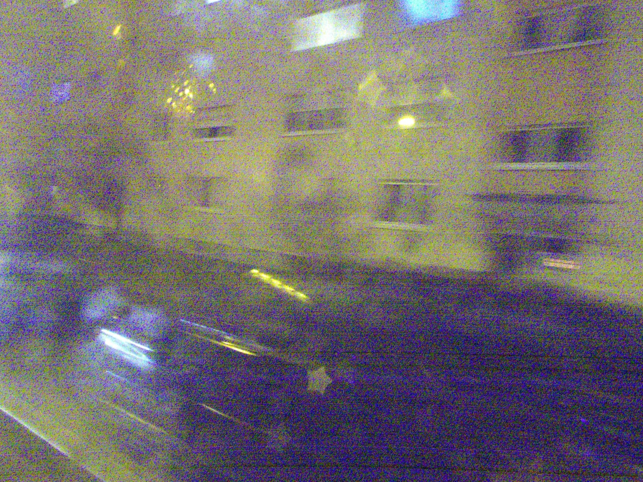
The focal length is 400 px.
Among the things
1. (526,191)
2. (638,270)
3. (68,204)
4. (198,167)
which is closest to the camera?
(638,270)

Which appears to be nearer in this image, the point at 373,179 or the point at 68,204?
the point at 373,179

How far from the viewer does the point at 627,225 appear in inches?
340

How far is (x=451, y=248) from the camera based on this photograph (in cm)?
1054

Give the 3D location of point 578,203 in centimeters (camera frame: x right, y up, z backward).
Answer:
(508, 72, -810)

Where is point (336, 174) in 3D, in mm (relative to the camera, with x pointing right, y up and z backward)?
(460, 1993, -12567)

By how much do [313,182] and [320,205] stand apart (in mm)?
893

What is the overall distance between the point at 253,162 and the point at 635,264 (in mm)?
11332

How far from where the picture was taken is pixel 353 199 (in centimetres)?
1187

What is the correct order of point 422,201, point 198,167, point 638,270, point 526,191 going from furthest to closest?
point 198,167 > point 422,201 > point 526,191 > point 638,270

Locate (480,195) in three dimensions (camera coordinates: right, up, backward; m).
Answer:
(4.00, 1.09, -10.25)

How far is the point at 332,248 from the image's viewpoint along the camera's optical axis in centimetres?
1225

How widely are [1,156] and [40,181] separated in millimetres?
2268

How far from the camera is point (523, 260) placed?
1020cm

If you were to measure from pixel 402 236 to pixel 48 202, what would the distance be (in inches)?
763

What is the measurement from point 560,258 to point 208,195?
1271 cm

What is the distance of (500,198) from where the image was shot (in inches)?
403

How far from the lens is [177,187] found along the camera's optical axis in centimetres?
1684

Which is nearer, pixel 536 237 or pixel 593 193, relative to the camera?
pixel 593 193

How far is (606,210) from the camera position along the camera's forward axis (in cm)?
885

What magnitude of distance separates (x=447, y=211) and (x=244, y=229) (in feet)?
23.9

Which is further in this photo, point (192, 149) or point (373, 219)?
point (192, 149)

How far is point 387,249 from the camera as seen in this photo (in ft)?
37.6
